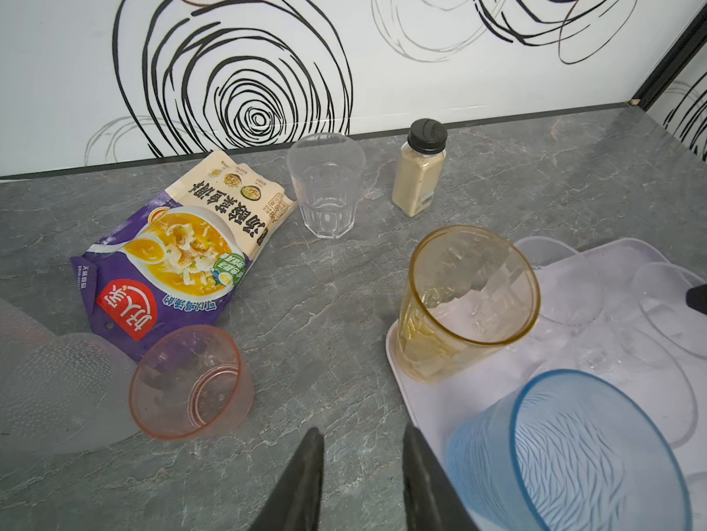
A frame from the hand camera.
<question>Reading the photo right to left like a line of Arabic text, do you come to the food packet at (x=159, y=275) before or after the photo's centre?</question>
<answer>after</answer>
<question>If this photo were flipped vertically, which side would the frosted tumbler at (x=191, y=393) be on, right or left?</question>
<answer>left</answer>
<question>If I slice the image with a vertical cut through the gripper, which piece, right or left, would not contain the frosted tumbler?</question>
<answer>right</answer>
